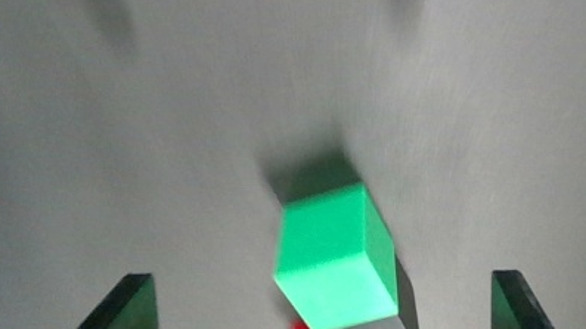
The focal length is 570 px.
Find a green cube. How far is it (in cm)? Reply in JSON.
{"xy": [335, 267], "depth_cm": 19.3}
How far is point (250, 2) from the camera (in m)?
0.185
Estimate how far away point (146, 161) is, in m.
0.217
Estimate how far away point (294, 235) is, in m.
0.213
